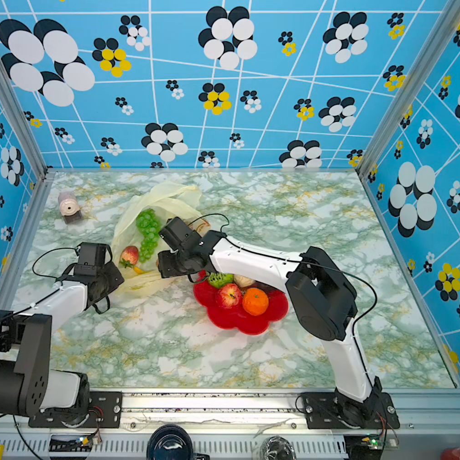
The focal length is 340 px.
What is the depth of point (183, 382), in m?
0.79
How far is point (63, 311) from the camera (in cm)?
56.8
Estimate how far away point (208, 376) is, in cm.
80.1
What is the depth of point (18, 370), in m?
0.43
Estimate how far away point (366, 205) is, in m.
1.13
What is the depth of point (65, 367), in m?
0.81
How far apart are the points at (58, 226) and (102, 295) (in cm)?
34.4
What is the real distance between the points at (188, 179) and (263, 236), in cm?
33.8
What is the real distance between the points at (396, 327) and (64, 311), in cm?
82.5
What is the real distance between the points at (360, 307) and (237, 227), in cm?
39.9
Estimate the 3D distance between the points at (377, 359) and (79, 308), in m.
0.72
